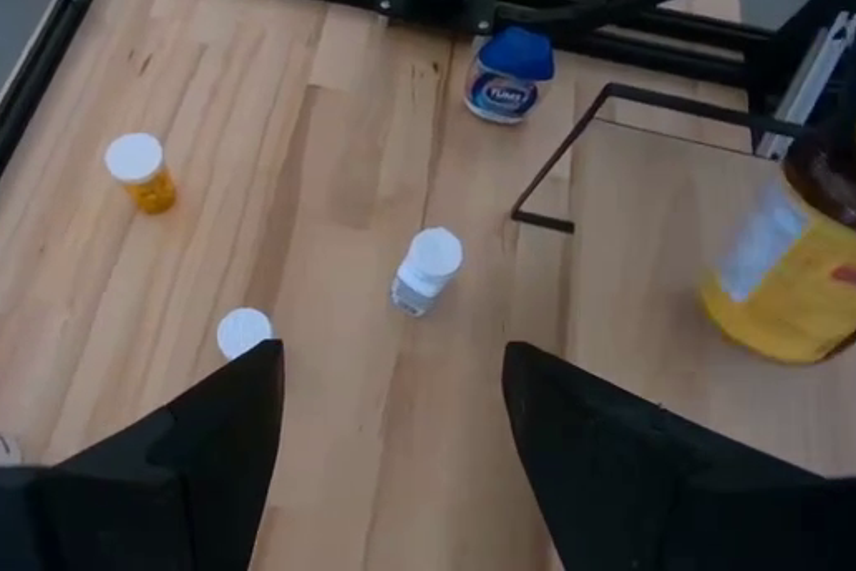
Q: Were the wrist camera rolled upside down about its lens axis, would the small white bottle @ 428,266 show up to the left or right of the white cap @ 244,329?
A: left
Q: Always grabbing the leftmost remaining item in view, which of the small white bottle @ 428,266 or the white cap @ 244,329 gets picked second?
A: the small white bottle
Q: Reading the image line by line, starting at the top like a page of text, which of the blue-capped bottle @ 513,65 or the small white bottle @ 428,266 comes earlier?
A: the blue-capped bottle
